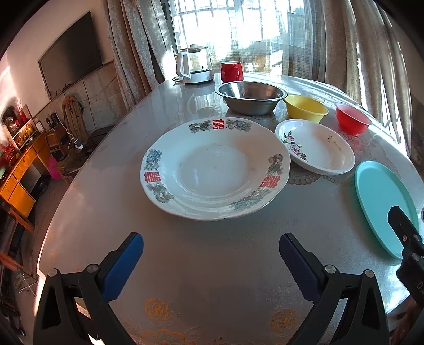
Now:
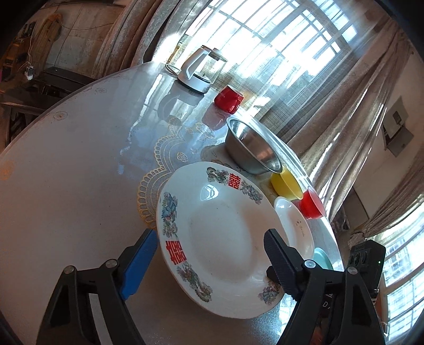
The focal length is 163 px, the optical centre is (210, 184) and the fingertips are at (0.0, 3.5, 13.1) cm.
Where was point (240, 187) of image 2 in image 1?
[225, 126]
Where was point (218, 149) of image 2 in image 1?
[227, 112]
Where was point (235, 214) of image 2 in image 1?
[228, 148]
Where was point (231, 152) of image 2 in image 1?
[234, 108]
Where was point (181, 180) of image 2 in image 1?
[165, 140]
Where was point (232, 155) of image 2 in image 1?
[236, 110]
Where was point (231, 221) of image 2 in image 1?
[222, 154]
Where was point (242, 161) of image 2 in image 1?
[244, 109]
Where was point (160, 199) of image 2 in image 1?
[146, 153]
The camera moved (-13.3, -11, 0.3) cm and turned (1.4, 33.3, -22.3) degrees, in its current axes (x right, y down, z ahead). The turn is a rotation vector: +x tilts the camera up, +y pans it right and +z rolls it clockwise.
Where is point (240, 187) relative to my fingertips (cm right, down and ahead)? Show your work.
In image 1: (225, 126)
Lens distortion: small
Without the rotation = (225, 126) rotated by (-1.4, -33.3, 22.3) degrees = (150, 117)
Disparity in x = 150 − 240 = -90 px
Pixels from centre = 150 − 210 = -60 px
Depth = (focal length × move right − pixels from centre × move ahead) ÷ disparity = (163 × (-13.3) − (-60) × 0.3) ÷ (-90) = (-2167.9 − (-18)) ÷ (-90) = -2149.9 ÷ (-90) = 23.9 cm
Right of the camera = (x − centre x) × depth ÷ focal length = (240 − 210) × 23.9 ÷ 163 = 4.4 cm
Down from the camera = (y − centre y) × depth ÷ focal length = (187 − 184) × 23.9 ÷ 163 = 0.4 cm
From the fingertips = (right, down, depth) − fingertips = (4.4, 0.4, 23.9) − (0.0, 3.5, 13.1) = (4.4, -3.1, 10.8) cm
Between the fingers? no
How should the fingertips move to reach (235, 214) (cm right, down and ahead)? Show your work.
In image 1: (228, 148)
Lens distortion: small
Without the rotation = (228, 148) rotated by (-1.4, -33.3, 22.3) degrees = (144, 140)
Disparity in x = 144 − 235 = -91 px
Pixels from centre = 144 − 210 = -66 px
Depth = (focal length × move right − pixels from centre × move ahead) ÷ disparity = (163 × (-13.3) − (-66) × 0.3) ÷ (-91) = (-2167.9 − (-19.8)) ÷ (-91) = -2148.1 ÷ (-91) = 23.6 cm
Right of the camera = (x − centre x) × depth ÷ focal length = (235 − 210) × 23.6 ÷ 163 = 3.6 cm
Down from the camera = (y − centre y) × depth ÷ focal length = (214 − 184) × 23.6 ÷ 163 = 4.3 cm
From the fingertips = (right, down, depth) − fingertips = (3.6, 4.3, 23.6) − (0.0, 3.5, 13.1) = (3.6, 0.8, 10.5) cm
Between the fingers? no
